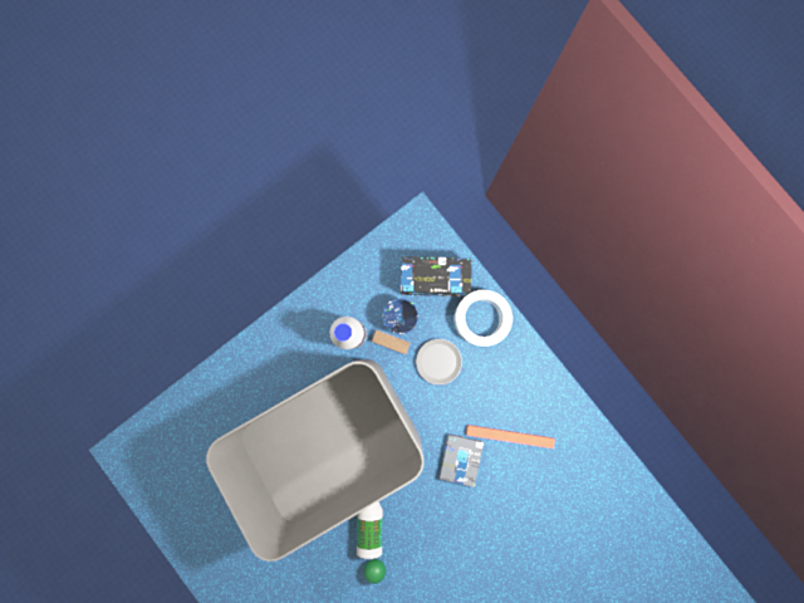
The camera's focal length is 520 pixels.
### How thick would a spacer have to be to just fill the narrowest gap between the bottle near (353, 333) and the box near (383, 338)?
About 14 millimetres

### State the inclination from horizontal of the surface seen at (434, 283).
About 0 degrees

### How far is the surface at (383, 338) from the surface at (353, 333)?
About 124 millimetres

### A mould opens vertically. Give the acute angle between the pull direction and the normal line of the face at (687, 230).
About 90 degrees

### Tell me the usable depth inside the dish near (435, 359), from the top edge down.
About 11 millimetres

